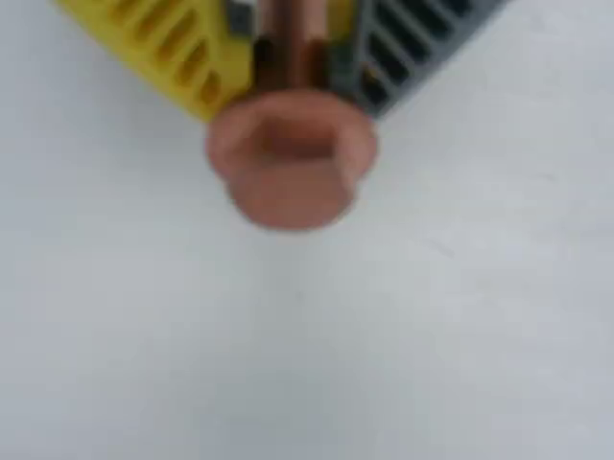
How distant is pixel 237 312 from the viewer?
0.583 feet

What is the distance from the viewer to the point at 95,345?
0.551 ft

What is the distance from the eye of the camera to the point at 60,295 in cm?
17.5

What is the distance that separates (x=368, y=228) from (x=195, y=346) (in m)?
0.09

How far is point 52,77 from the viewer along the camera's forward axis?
0.22m

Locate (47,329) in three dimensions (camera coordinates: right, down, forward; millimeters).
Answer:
(-96, 40, 169)

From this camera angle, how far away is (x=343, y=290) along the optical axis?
0.18 meters

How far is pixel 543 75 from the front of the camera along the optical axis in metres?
0.23

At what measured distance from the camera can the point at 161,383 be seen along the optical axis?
164 millimetres

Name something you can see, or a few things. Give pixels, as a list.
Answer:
- copper-coloured flanged bolt [290,172]

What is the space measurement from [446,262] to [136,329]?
0.13m

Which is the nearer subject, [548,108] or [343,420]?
[343,420]

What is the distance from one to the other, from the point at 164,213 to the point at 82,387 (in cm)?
7.6

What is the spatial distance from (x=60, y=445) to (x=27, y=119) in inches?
5.72

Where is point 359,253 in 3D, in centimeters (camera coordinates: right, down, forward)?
(2.8, 1.3, 19.4)

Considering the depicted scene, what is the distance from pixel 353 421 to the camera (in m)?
0.16
